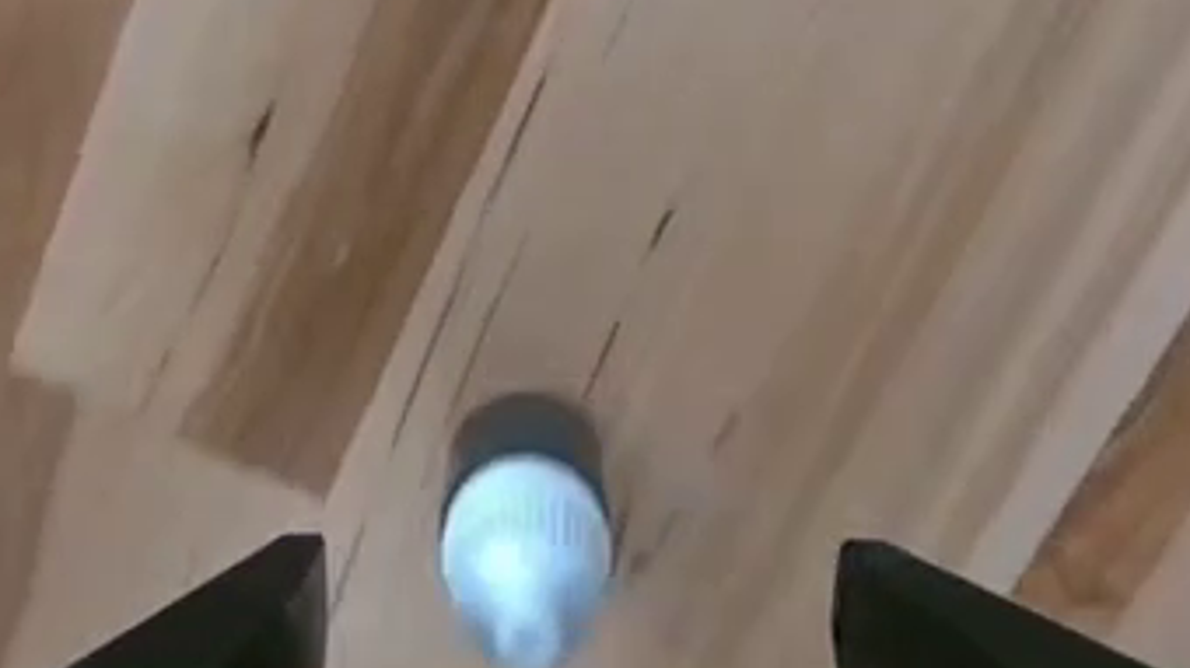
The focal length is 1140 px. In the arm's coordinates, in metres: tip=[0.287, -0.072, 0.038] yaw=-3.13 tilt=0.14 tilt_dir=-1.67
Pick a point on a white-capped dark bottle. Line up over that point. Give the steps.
White-capped dark bottle: pixel (523, 540)
Spot straight below the gripper: (603, 598)
Error right in the image ≈ -0.007 m
Error up in the image ≈ 0.006 m
Image right, in the arm's axes = (cos(yaw), sin(yaw)) = (cos(-3.13), sin(-3.13)) = (-1.000, -0.012)
Image up, in the arm's axes = (-sin(yaw), cos(yaw)) = (0.012, -1.000)
Move = error right × image right + error up × image up = -0.007 × (-1.000, -0.012) + 0.006 × (0.012, -1.000) = (0.007, -0.006) m
Goal = tip + move = (0.287, -0.072) + (0.007, -0.006) = (0.294, -0.078) m
Distance to move = √(0.007² + (-0.006)²) = 0.009 m
Already lined up (within 0.02 m)? 0.009 < 0.02, so yes
